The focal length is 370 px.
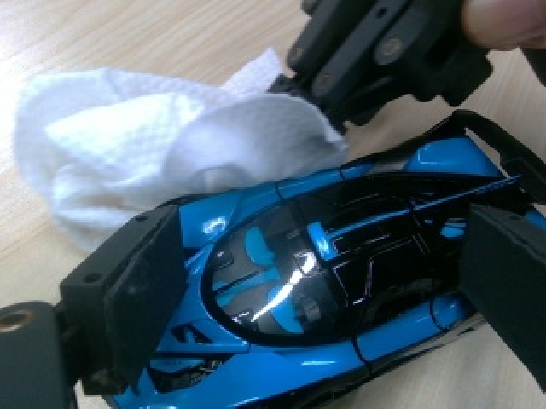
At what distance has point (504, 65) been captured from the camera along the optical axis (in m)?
0.226

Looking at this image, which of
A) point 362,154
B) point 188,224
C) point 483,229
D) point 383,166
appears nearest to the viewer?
point 483,229

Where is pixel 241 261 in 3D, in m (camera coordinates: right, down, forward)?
(-0.009, 0.016, 0.104)

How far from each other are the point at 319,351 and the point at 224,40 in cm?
18.3

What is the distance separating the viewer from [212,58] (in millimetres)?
201

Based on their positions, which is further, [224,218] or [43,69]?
[43,69]

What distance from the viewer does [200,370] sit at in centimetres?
8.9

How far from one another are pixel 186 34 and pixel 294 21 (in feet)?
0.226

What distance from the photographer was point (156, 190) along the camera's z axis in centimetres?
10.1

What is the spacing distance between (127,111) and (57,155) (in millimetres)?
23

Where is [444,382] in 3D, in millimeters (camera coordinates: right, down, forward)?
(53, 55, 111)

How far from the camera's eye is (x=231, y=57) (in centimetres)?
20.4

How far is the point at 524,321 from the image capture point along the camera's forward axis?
67 millimetres

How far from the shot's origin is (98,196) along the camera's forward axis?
10.5cm

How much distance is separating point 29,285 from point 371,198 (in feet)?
0.361

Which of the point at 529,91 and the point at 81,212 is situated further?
the point at 529,91

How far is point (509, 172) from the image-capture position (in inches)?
4.85
